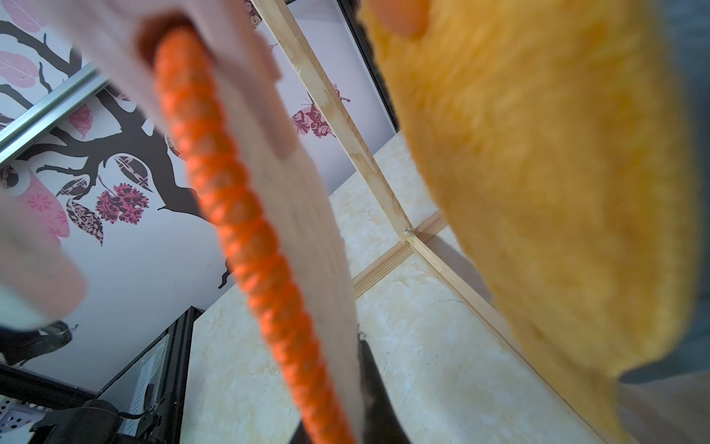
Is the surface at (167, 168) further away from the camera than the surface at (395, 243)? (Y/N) Y
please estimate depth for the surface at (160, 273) The estimated depth of the surface at (160, 273) from the camera is 23.2 inches.
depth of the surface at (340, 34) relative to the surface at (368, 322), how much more The camera's distance to the surface at (340, 34) is greater than its distance to the surface at (368, 322) by 9.8 inches.
